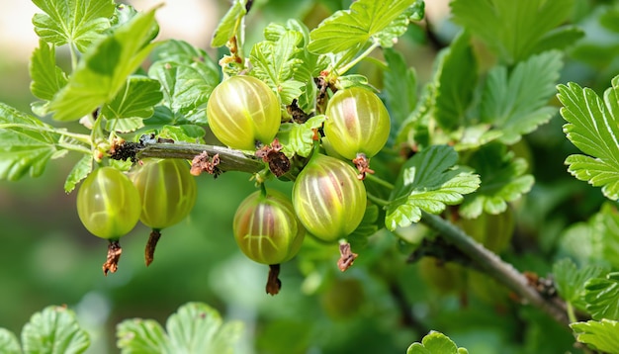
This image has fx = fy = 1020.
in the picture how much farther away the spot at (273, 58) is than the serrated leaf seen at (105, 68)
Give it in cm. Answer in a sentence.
The front-to-back separation from the serrated leaf seen at (105, 68) back to the spot at (273, 58) is 3.9 centimetres.
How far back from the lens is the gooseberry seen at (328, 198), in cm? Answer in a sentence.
From where the picture was taken, the gooseberry seen at (328, 198) is about 26.1 centimetres away.
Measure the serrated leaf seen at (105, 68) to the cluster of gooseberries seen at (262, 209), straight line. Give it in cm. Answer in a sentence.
Measured point to point, the serrated leaf seen at (105, 68) and the cluster of gooseberries seen at (262, 209) are 6.3 centimetres apart.
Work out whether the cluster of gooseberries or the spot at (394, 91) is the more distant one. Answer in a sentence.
As for the cluster of gooseberries and the spot at (394, 91), the farther away is the spot at (394, 91).
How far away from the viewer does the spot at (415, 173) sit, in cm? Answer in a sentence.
The camera is separated from the spot at (415, 173) by 29.7 centimetres.
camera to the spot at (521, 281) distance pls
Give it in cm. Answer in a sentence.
From where the picture was taken, the spot at (521, 281) is about 32.5 centimetres away.
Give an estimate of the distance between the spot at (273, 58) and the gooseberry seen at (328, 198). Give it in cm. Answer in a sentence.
The distance separating the spot at (273, 58) and the gooseberry seen at (328, 198) is roughly 4.1 centimetres.
